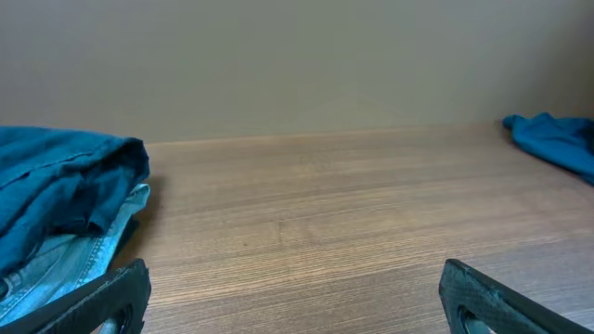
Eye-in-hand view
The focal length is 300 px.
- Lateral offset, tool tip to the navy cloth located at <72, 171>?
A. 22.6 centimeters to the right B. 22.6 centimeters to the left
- B
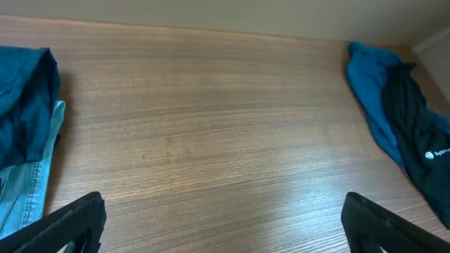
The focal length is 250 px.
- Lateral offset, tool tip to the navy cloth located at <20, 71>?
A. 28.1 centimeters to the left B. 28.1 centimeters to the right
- A
